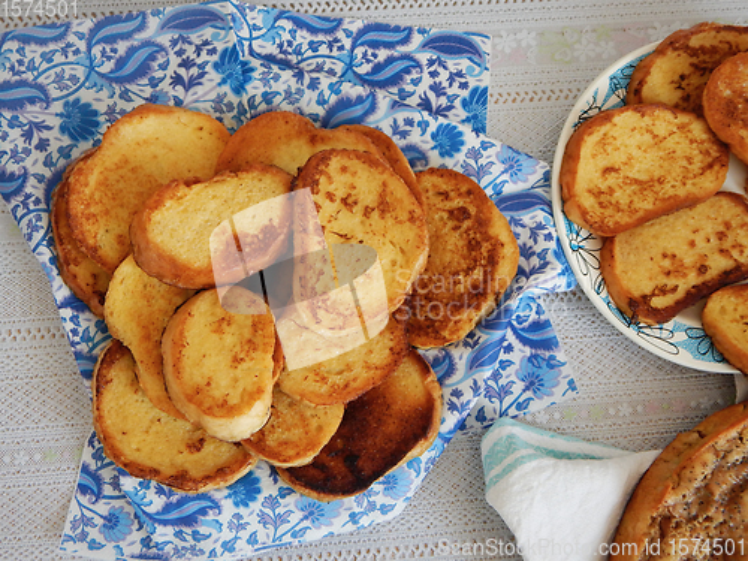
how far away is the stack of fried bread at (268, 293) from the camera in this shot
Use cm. 45.5 cm
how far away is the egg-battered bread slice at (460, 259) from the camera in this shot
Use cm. 49.9 cm
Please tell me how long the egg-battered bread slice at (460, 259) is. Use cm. 11.3 cm
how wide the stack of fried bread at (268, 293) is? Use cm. 26.3 cm
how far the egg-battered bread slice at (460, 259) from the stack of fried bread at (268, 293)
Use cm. 13.4 cm
